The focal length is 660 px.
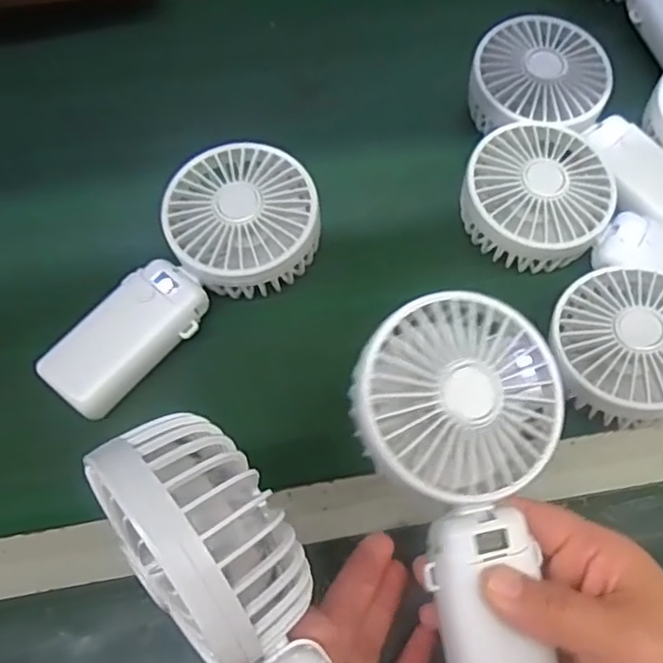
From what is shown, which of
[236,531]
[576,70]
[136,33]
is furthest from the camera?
[136,33]

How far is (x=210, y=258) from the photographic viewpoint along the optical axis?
1.248 ft

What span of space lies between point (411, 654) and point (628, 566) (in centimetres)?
10.4

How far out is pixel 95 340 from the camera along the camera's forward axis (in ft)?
1.21

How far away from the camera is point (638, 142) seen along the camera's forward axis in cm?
41.5

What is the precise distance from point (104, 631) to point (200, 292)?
0.603ft

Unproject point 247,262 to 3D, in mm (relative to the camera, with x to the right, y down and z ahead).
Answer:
(-46, -37, 377)

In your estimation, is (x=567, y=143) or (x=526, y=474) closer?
(x=526, y=474)

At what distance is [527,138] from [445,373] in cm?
20.2

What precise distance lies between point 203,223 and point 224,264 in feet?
0.09

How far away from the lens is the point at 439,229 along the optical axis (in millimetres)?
415

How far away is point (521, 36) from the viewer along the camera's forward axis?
17.32 inches

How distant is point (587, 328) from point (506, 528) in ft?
0.43

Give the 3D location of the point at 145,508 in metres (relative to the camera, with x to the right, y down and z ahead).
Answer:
(-0.054, 0.051, 0.191)

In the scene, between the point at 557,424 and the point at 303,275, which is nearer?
the point at 557,424

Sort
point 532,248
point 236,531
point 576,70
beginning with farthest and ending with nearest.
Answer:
point 576,70, point 532,248, point 236,531

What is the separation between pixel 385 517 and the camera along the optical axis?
1.112 feet

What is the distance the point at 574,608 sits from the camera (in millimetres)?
235

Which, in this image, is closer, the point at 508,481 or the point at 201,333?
the point at 508,481

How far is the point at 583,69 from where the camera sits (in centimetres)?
43.3

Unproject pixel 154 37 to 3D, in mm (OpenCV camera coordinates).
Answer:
(-127, -211, 511)

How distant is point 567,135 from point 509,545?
26.2 centimetres

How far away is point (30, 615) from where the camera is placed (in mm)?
309
